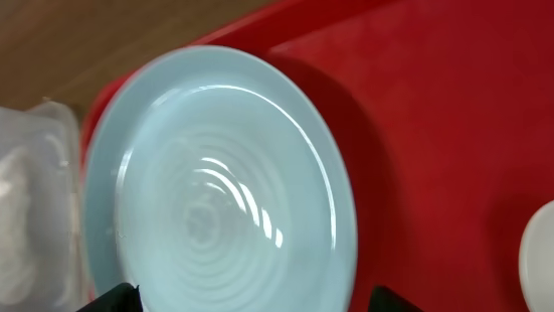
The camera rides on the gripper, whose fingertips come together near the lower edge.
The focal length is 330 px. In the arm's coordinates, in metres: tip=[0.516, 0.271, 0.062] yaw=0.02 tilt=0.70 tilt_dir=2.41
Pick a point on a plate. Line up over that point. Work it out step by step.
Plate: pixel (225, 201)
Going straight down, the gripper lands at: (321, 263)
Gap right in the picture ≈ -0.055 m
Gap up in the picture ≈ 0.026 m
Picture right, in the arm's axes = (cos(yaw), sin(yaw)) = (cos(0.02), sin(0.02)) = (1.000, 0.020)
Picture up, in the arm's axes = (-sin(yaw), cos(yaw)) = (-0.020, 1.000)
Move = gap right · picture right + gap up · picture up = -0.055 · (1.000, 0.020) + 0.026 · (-0.020, 1.000) = (-0.056, 0.025) m
Target = tip + move = (0.516, 0.271) + (-0.056, 0.025) = (0.460, 0.296) m
Length of the move = √((-0.056)² + 0.025²) = 0.061 m
Lined up already (within 0.02 m)? 0.061 ≥ 0.02, so no
